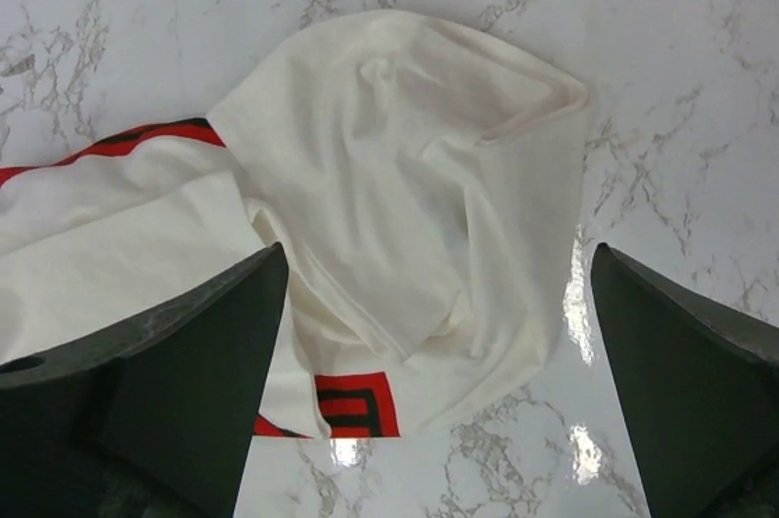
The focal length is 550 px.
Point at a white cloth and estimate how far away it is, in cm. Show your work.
Location: (404, 148)
Endpoints: (37, 169), (569, 260)
Apparent span = sqrt((569 - 37)^2 + (260 - 169)^2) = 540 px
True span ≈ 30.6 cm
Distance = focal length * true span / apparent span = 550 * 30.6 / 540 = 31.2 cm
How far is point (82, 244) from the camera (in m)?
0.29
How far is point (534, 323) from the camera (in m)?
0.29
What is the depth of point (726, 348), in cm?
8.0
